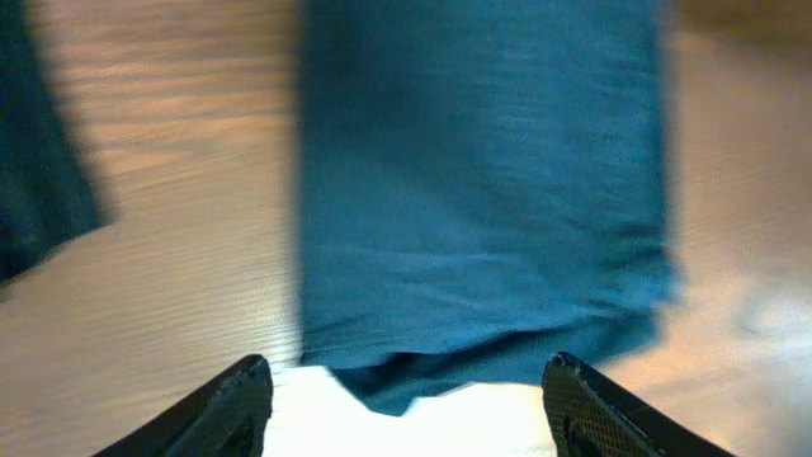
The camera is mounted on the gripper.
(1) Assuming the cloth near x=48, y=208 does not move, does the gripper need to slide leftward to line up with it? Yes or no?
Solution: Yes.
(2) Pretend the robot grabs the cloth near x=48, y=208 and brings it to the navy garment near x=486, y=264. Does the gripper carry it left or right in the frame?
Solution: Right.
